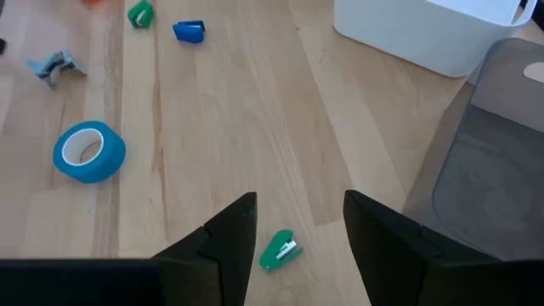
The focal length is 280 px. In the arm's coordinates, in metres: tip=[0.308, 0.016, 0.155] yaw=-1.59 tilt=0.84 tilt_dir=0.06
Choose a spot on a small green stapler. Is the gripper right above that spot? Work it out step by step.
Small green stapler: pixel (280, 250)
Going straight down, the gripper lands at: (299, 254)
Offset right in the picture ≈ -0.017 m
Offset up in the picture ≈ 0.002 m
Picture right, in the arm's axes = (cos(yaw), sin(yaw)) = (cos(-1.59), sin(-1.59)) = (-0.019, -1.000)
Picture up, in the arm's axes = (-sin(yaw), cos(yaw)) = (1.000, -0.019)
Move = offset right × picture right + offset up × picture up = -0.017 × (-0.019, -1.000) + 0.002 × (1.000, -0.019) = (0.002, 0.017) m
New position = tip + move = (0.308, 0.016) + (0.002, 0.017) = (0.310, 0.033) m
Length of the move = √(0.002² + 0.017²) = 0.017 m
Lined up (within 0.02 m)? 0.017 < 0.02, so yes
